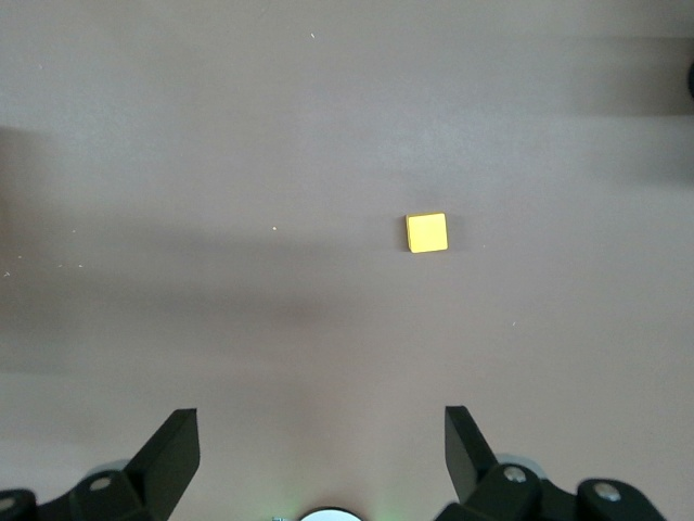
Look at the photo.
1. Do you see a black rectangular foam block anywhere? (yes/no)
no
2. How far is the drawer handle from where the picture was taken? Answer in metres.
This photo doesn't show any drawer handle.
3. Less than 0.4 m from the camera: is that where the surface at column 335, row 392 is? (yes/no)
no
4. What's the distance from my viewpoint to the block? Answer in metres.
around 0.570 m
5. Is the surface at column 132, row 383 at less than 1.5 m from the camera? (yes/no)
yes
